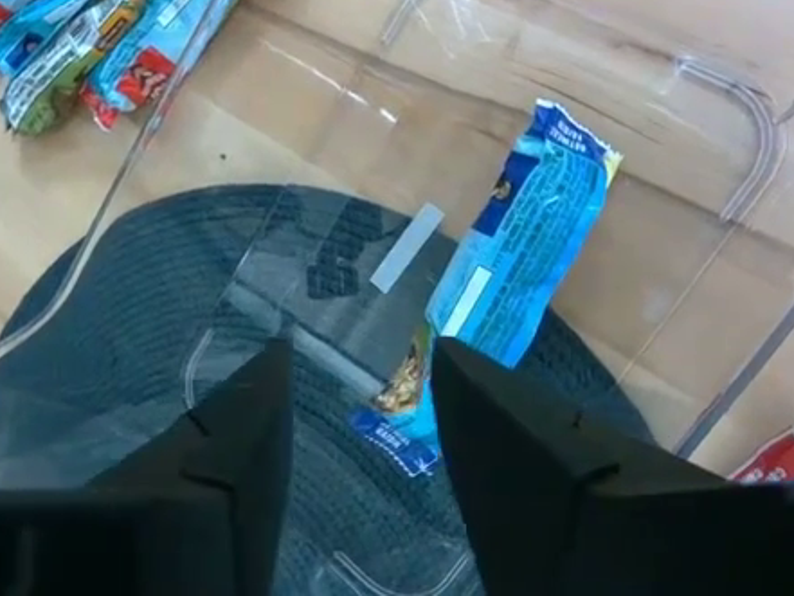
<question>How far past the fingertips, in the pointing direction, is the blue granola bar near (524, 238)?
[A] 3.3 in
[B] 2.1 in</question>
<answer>A</answer>
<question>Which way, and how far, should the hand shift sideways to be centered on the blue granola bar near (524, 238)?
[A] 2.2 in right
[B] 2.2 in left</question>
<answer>A</answer>
